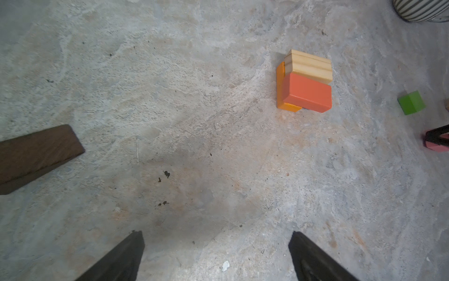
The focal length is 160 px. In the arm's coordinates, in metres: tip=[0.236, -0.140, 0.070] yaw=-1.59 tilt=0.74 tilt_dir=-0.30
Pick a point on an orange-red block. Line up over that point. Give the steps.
Orange-red block: at (306, 96)
Where the gripper would land: (198, 221)
Gap right in the image ≈ 0.121 m
Gap up in the image ≈ 0.128 m
Image right, in the arm's axes = (cos(yaw), sin(yaw)) = (cos(-1.59), sin(-1.59)) = (-0.019, -1.000)
Image up, in the arm's axes = (-sin(yaw), cos(yaw)) = (1.000, -0.019)
Move = gap right × image right + gap up × image up = 0.121 × (-0.019, -1.000) + 0.128 × (1.000, -0.019) = (0.126, -0.123) m
Target = tip + move = (0.236, -0.140) + (0.126, -0.123) = (0.362, -0.263) m
Distance to move = √(0.126² + (-0.123)²) = 0.176 m
Lined up before the move (within 0.02 m)? 0.176 ≥ 0.02, so no
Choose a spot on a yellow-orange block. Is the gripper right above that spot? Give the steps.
Yellow-orange block: at (282, 84)
Where the gripper would land: (198, 221)
Gap right in the image ≈ 0.100 m
Gap up in the image ≈ 0.149 m
Image right, in the arm's axes = (cos(yaw), sin(yaw)) = (cos(-1.59), sin(-1.59)) = (-0.019, -1.000)
Image up, in the arm's axes = (-sin(yaw), cos(yaw)) = (1.000, -0.019)
Move = gap right × image right + gap up × image up = 0.100 × (-0.019, -1.000) + 0.149 × (1.000, -0.019) = (0.147, -0.103) m
Target = tip + move = (0.236, -0.140) + (0.147, -0.103) = (0.383, -0.243) m
Distance to move = √(0.147² + (-0.103)²) = 0.179 m
Lined up (within 0.02 m)? 0.179 ≥ 0.02, so no
